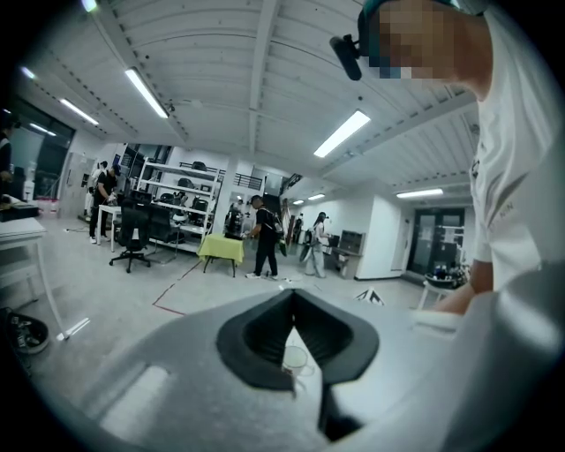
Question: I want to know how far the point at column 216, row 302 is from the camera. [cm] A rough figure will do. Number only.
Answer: 147

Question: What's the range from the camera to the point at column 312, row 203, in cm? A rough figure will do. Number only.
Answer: 629

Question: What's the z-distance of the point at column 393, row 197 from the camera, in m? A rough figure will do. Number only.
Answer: 3.62

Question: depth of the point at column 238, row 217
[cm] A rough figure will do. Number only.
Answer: 605

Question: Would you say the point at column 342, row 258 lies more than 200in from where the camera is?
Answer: Nope

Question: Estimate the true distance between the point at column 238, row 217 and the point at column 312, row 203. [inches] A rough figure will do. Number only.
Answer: 140

